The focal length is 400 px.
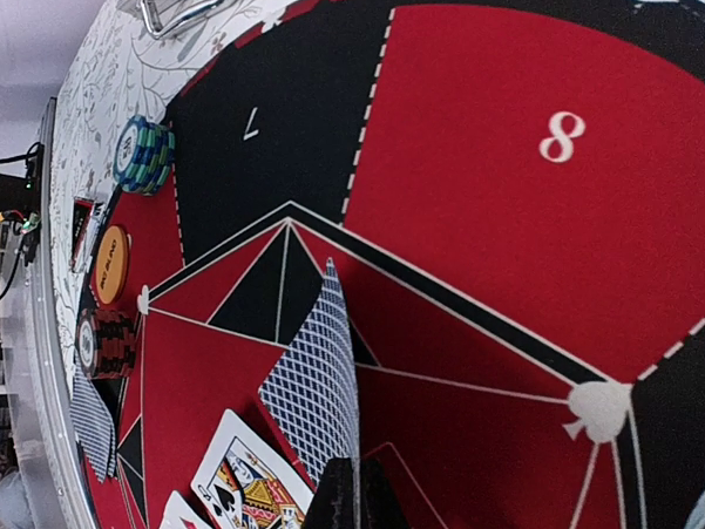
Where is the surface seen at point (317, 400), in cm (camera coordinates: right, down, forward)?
(-0.9, 3.7, 10.4)

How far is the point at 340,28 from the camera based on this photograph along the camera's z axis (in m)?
0.130

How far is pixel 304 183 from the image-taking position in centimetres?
13.1

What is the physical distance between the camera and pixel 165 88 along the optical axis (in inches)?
8.36

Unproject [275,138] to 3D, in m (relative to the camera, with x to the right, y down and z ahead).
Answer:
(-0.029, -0.047, 0.142)

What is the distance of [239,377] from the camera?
0.462ft

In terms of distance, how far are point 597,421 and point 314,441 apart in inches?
3.03

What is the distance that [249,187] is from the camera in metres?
0.148

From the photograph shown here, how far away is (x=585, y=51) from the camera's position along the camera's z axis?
8.1cm

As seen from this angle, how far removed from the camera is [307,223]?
12.8cm

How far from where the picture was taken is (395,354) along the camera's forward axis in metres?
0.105

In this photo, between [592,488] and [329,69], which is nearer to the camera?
[592,488]

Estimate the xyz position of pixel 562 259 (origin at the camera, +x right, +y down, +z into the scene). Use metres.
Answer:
(0.048, -0.001, 0.083)

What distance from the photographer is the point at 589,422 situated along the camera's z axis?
0.074 meters

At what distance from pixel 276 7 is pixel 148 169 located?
0.333 ft

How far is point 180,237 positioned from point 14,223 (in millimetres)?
464

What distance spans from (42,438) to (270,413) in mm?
450

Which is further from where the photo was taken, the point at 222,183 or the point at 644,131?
the point at 222,183

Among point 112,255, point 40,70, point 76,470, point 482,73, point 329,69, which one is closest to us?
point 482,73

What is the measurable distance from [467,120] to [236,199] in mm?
93

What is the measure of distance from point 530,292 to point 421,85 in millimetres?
67

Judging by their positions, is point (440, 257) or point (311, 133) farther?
point (311, 133)

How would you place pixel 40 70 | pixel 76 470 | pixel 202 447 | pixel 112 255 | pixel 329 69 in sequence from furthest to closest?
pixel 40 70
pixel 76 470
pixel 112 255
pixel 202 447
pixel 329 69
